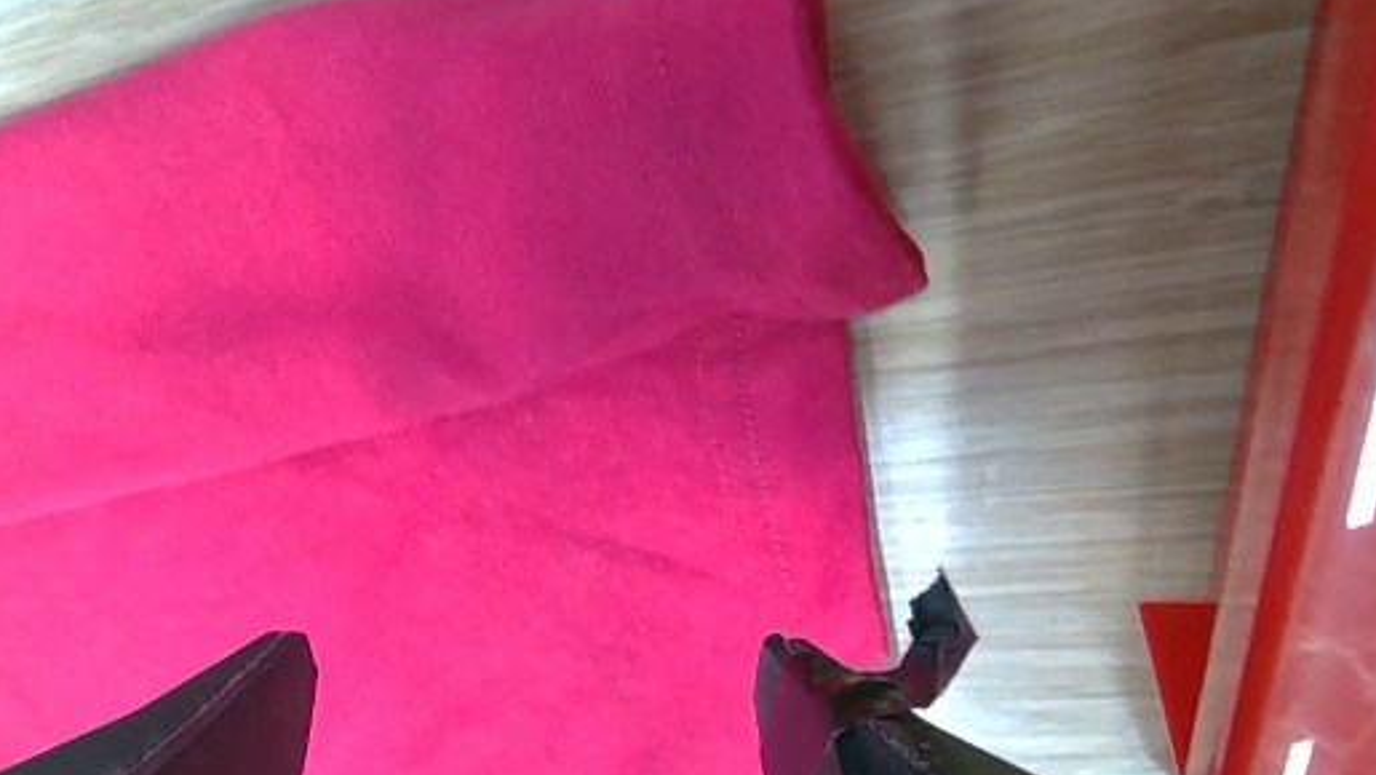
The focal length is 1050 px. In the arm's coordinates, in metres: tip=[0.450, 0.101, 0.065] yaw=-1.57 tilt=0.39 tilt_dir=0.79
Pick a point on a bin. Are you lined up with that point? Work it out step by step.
Bin: pixel (1291, 423)
Where the gripper would land: (611, 481)
Offset right in the picture ≈ 0.068 m
Offset up in the picture ≈ 0.063 m
Picture right, in the arm's axes = (cos(yaw), sin(yaw)) = (cos(-1.57), sin(-1.57)) = (0.001, -1.000)
Picture up, in the arm's axes = (-sin(yaw), cos(yaw)) = (1.000, 0.001)
Move = offset right × picture right + offset up × picture up = 0.068 × (0.001, -1.000) + 0.063 × (1.000, 0.001) = (0.063, -0.068) m
Target = tip + move = (0.450, 0.101) + (0.063, -0.068) = (0.513, 0.033) m
Distance to move = √(0.063² + (-0.068)²) = 0.093 m
Lined up (within 0.02 m)? 0.093 ≥ 0.02, so no
